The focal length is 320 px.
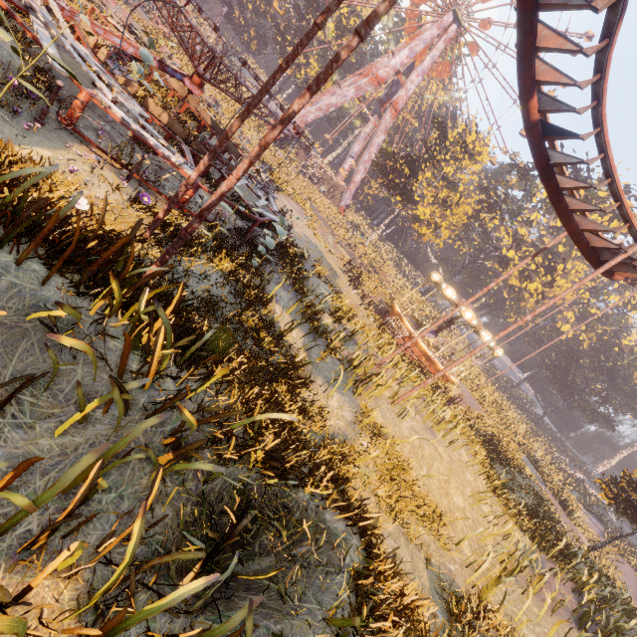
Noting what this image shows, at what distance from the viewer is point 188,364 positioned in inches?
166

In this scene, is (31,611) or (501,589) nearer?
(31,611)

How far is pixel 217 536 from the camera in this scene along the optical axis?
141 inches

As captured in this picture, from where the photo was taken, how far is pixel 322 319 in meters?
13.7

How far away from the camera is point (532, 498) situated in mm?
17625

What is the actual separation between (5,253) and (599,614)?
63.0 feet

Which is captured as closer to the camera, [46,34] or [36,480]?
[36,480]

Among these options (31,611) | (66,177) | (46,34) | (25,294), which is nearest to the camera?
(31,611)

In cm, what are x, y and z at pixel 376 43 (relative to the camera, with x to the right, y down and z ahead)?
(1284, -6070, 7025)

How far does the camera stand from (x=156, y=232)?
8.04 m

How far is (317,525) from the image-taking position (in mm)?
4086

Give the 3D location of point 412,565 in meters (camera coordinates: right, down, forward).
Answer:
(2.01, 5.29, 6.82)

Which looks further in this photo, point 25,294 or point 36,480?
point 25,294

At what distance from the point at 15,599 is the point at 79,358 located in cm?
205

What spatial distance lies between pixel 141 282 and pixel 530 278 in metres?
49.4

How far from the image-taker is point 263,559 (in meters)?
4.27

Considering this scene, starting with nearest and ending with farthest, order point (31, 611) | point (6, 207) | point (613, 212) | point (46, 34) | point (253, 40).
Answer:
point (31, 611) < point (6, 207) < point (46, 34) < point (613, 212) < point (253, 40)

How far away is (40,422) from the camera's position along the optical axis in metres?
2.96

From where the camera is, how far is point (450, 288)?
21.6 m

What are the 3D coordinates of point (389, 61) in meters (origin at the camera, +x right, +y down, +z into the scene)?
(9.26, -33.47, 41.44)

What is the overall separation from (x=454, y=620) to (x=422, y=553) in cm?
141

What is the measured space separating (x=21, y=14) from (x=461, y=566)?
66.1 feet

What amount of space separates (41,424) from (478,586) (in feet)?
34.0
